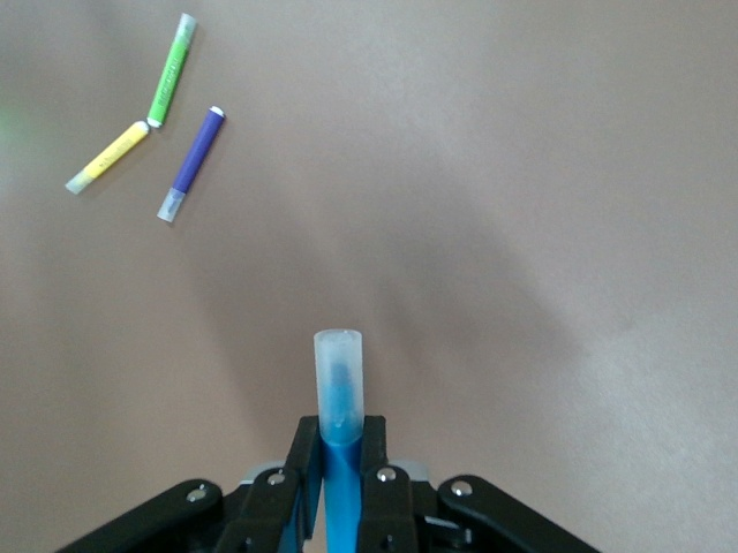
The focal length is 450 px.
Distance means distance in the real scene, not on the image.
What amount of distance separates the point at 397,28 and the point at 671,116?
245 millimetres

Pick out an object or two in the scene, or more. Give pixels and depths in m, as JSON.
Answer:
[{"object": "blue marker", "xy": [339, 398], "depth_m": 0.150}]

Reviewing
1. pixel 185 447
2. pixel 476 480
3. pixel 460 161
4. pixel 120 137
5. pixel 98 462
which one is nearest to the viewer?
pixel 476 480

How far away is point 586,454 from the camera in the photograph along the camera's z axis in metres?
0.311

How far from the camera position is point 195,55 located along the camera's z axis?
50.5 cm

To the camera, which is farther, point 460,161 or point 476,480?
point 460,161

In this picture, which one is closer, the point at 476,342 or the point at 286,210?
the point at 476,342

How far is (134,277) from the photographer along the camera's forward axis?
1.620 feet

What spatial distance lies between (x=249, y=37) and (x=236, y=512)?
49.8cm

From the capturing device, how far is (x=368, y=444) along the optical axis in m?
0.138

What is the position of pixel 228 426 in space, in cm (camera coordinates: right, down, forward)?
(-13.6, 14.1, 42.2)

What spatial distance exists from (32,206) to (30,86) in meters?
0.179

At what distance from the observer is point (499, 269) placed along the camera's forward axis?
1.149ft

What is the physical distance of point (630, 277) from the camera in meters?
0.316

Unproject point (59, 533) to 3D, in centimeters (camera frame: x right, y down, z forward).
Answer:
(-34.0, 27.9, 48.3)

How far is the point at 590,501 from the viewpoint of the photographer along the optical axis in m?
0.306

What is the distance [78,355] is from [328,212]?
1.135 ft

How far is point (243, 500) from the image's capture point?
11.4cm
